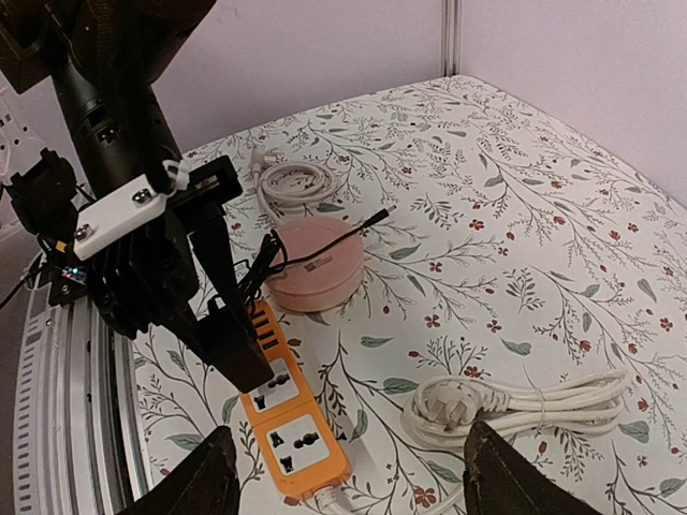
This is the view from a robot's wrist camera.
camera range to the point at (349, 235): 345 mm
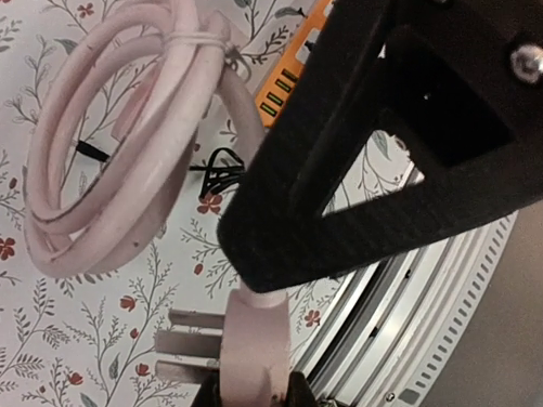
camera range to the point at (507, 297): 378 mm
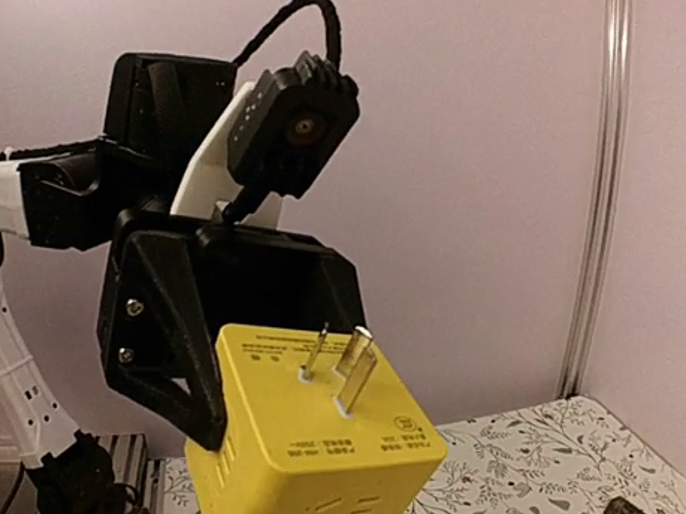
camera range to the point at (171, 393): 160 mm
